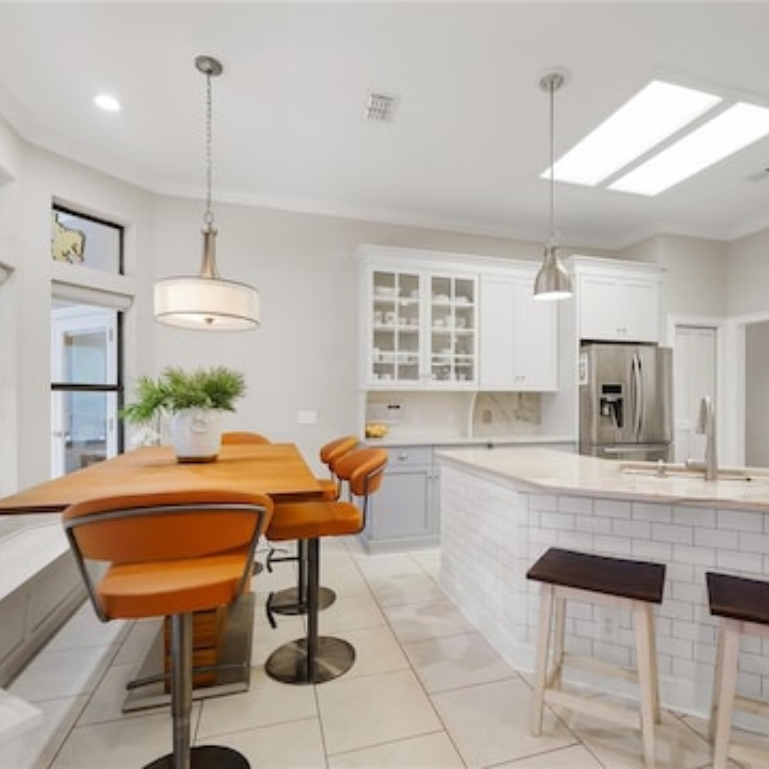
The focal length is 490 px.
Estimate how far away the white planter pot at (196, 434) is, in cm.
245.9
